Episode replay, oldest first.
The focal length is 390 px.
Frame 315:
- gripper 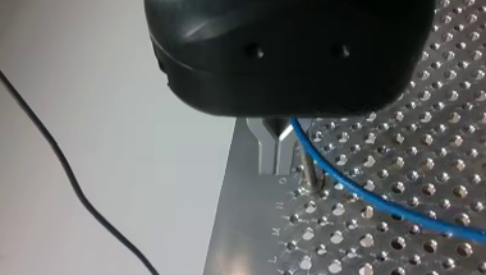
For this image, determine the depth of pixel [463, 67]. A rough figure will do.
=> 0.31 meters
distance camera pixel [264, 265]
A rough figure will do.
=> 0.27 meters
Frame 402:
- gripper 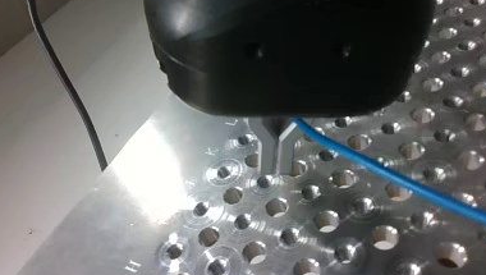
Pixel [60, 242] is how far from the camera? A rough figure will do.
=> 0.17 meters
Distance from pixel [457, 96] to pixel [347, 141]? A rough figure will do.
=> 0.05 meters
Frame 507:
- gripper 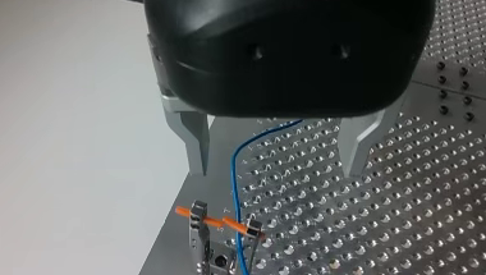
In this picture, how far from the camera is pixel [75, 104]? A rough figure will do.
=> 0.44 meters
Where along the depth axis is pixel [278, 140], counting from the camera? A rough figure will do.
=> 0.42 meters
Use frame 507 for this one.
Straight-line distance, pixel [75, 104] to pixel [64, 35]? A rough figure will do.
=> 0.13 meters
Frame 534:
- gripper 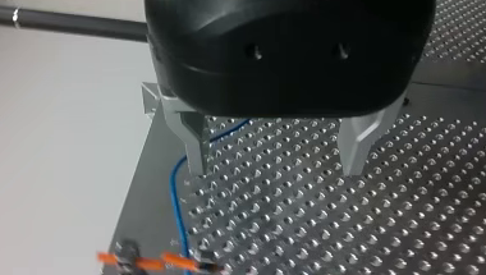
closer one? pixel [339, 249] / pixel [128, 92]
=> pixel [339, 249]
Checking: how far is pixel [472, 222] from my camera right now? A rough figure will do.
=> 0.35 meters
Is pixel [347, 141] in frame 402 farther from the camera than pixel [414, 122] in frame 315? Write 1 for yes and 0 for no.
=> 0
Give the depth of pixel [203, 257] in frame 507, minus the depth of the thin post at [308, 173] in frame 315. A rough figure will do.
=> -0.08 meters
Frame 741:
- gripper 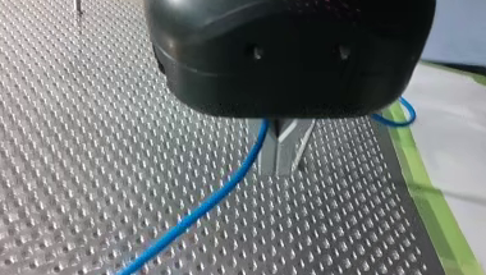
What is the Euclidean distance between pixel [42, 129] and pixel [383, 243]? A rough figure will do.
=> 0.41 meters
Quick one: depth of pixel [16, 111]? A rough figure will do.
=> 0.47 meters
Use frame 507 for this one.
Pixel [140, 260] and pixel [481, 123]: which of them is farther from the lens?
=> pixel [481, 123]
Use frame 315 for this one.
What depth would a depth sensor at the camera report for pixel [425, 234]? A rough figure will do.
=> 0.26 meters
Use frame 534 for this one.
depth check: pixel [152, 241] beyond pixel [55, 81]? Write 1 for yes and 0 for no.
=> 0
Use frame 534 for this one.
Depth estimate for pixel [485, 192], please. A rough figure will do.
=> 0.38 meters
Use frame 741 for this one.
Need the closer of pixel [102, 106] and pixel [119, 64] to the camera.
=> pixel [102, 106]
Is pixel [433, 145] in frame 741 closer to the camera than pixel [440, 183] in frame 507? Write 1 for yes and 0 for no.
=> 0
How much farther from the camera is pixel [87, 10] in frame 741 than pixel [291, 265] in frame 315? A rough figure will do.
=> 0.45 meters
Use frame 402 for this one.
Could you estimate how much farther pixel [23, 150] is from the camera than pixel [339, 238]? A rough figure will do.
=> 1.27 meters
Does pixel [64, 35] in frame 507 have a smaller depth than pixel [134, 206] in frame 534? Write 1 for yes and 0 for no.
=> 0
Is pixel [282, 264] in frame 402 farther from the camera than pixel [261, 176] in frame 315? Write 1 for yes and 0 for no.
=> 0
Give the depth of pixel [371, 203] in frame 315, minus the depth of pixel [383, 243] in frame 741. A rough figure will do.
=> -0.16 meters
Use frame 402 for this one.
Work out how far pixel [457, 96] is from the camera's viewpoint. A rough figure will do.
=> 0.17 meters
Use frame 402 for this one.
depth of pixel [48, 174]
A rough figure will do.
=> 1.27 meters
